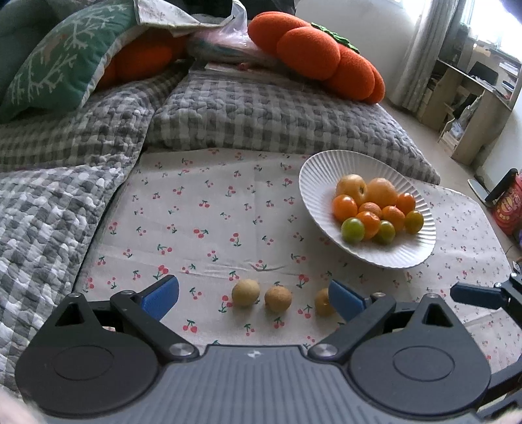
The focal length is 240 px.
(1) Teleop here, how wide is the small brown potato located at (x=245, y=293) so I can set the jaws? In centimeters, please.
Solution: 2.7
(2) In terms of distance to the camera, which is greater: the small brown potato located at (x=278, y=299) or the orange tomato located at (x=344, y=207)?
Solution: orange tomato
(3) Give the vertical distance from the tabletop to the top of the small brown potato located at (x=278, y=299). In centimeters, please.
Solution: 2.2
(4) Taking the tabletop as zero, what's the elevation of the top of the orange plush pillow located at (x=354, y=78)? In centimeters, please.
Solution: 16.7
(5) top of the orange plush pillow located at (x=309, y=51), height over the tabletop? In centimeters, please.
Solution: 19.5
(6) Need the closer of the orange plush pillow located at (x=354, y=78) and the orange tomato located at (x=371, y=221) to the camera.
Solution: orange tomato
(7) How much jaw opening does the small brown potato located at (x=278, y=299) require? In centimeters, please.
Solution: 2.6
